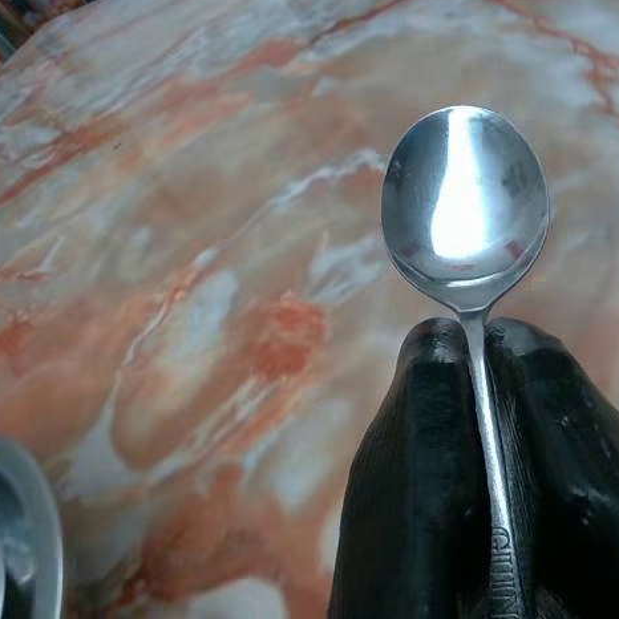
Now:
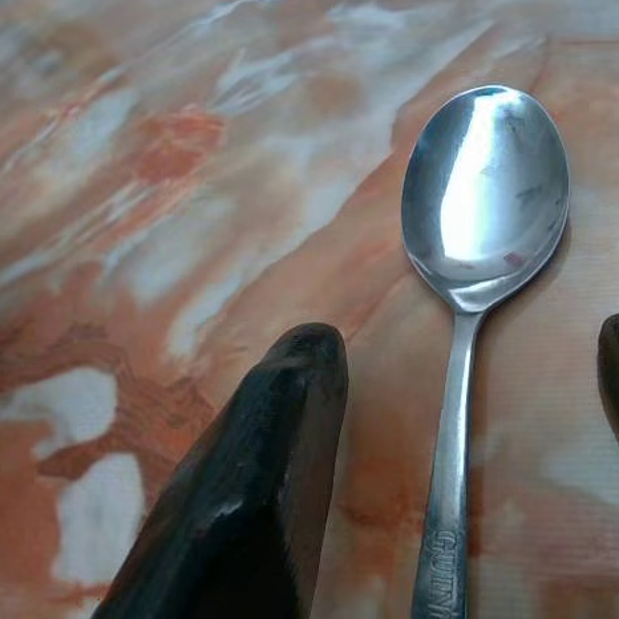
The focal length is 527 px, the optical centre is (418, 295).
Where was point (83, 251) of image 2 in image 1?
[221, 452]
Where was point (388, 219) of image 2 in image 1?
hidden
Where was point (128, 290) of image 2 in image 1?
[272, 495]
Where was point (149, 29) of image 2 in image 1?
[231, 206]
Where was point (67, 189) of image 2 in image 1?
[191, 382]
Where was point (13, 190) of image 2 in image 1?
[141, 382]
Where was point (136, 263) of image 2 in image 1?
[273, 467]
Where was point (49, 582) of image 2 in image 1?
out of view
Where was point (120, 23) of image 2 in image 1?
[202, 197]
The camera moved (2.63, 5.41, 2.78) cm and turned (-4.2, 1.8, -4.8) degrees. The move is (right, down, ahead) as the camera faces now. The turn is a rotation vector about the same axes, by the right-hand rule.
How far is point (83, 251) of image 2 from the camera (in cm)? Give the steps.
In image 1: (221, 452)
Lens distortion: small
Corrected for the turn = (221, 452) rotated by (4.2, -1.8, 4.8) degrees = (195, 395)
Disparity in y = 395 − 251 = 144 px
Pixels from centre = 395 − 295 = 100 px
Depth = (focal length × move down − pixels from centre × move ahead) / disparity = (527 × 5.41 − 100 × 2.78) / 144 = (2851.07 − 278) / 144 = 2573.07 / 144 = 17.9 cm
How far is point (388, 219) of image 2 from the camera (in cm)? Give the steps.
In image 1: hidden, so can't triangulate
Estimated depth ≈ 15.0 cm
